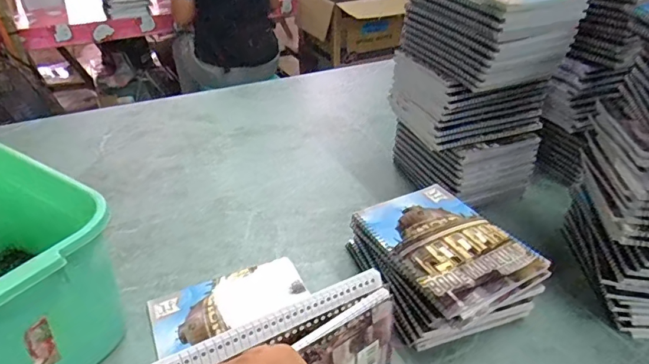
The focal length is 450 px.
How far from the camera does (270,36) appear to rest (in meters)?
1.936

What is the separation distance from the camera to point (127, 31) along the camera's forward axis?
202.3 cm

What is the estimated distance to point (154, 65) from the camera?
2.567 meters

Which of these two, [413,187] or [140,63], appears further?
[140,63]

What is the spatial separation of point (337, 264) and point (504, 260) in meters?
0.234

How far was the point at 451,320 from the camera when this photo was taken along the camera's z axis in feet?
1.571

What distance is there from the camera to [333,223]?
738 millimetres

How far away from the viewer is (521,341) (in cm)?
55.3

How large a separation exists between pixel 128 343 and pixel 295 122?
0.630 meters

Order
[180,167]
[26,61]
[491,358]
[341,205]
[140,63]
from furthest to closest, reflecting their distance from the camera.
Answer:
[140,63] → [26,61] → [180,167] → [341,205] → [491,358]

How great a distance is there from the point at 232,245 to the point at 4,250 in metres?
0.327

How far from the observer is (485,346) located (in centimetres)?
54.5

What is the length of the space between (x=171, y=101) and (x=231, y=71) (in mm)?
760

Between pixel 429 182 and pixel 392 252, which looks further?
pixel 429 182

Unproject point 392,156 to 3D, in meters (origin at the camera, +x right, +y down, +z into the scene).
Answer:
(0.135, -0.051, 0.888)

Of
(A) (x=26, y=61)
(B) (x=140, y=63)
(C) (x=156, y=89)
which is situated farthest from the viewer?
(B) (x=140, y=63)

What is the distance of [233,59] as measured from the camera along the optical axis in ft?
6.131

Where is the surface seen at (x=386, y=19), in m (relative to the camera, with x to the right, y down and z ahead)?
(0.262, -0.691, 1.908)

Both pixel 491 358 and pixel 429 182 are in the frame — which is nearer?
pixel 491 358

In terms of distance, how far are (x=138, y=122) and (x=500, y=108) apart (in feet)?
2.637

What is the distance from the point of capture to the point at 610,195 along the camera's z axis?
54.0 cm

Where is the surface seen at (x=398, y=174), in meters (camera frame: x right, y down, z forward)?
(0.141, -0.015, 0.852)

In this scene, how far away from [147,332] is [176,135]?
0.548m
